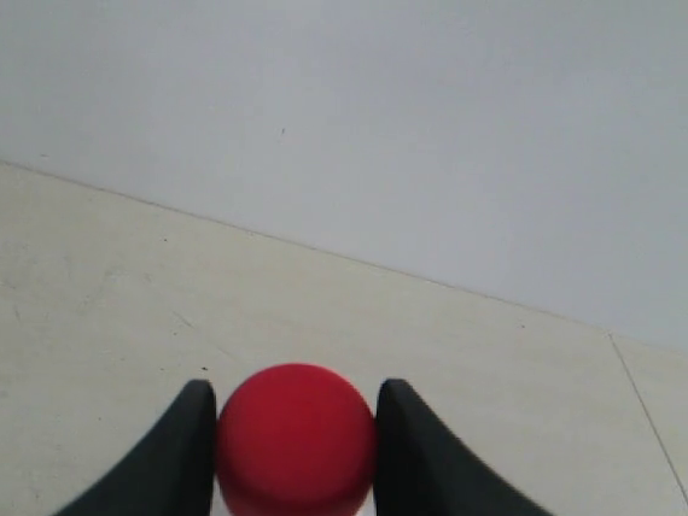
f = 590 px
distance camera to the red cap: 104 mm.
